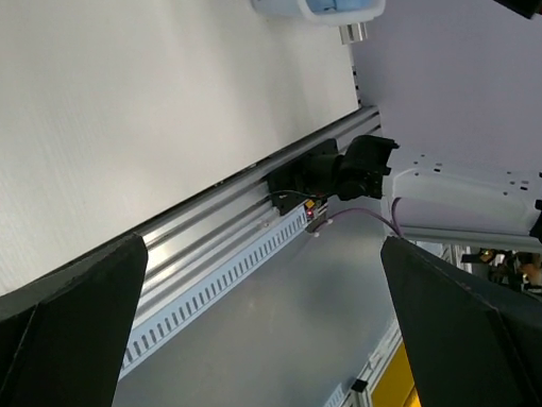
Prompt: camera to point 418,56 distance pls
Response: Roughly 79.4 cm.

Prompt: I need to know: is point 523,223 over 20 cm from the camera?
Response: Yep.

Prompt: Along the viewing direction, how far away is point 6,28?
Response: Approximately 33.7 cm.

Prompt: the depth at point 328,11?
Response: Roughly 56.6 cm from the viewpoint.

Prompt: distance camera point 140,406
Response: Roughly 45.5 cm from the viewpoint.

Prompt: What's the difference between how far point 309,270 is and how far point 156,49 is from the camera?
Response: 25.1 cm behind.

